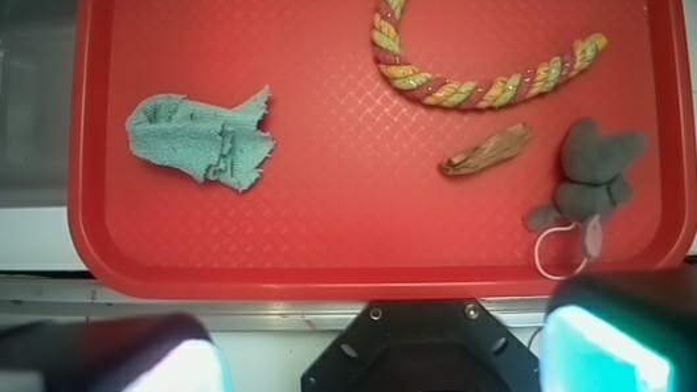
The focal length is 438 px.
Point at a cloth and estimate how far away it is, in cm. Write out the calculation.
Pixel: (198, 137)
Endpoints: (130, 147), (271, 138)
Apparent size = √((271 - 130)² + (147 - 138)²) = 141 px
Physical size ≈ 8.5 cm
Depth = focal length × physical size / apparent size = 438 × 8.5 / 141 = 26.4 cm
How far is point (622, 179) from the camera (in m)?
0.272
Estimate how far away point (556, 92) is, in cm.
29.1
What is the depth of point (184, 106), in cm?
27.3
